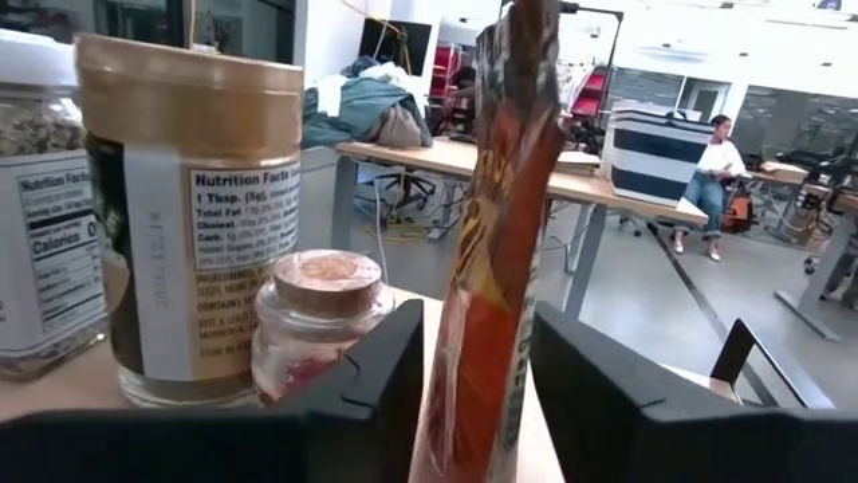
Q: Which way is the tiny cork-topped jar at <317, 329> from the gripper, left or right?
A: left
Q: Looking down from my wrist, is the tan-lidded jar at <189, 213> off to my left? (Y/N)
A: Y.
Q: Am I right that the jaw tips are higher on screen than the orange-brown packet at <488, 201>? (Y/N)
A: N.
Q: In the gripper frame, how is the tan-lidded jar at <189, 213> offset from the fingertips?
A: Left by 7.5cm; up by 2.4cm; forward by 1.2cm.
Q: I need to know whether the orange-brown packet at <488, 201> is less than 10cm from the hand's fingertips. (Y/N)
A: Y.
